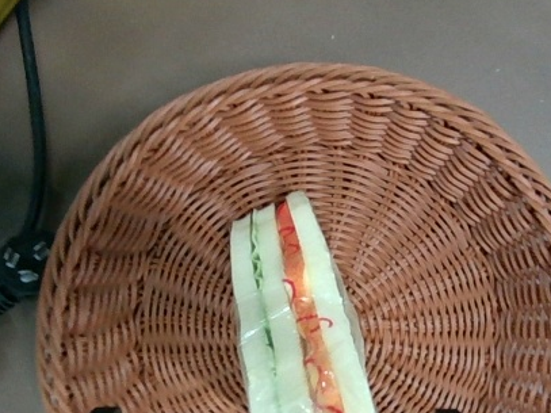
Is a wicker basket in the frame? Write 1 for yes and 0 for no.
1
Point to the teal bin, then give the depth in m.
I can't answer that: there isn't a teal bin in the photo.
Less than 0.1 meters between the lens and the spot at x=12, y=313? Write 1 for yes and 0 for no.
0
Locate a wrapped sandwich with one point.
x=297, y=355
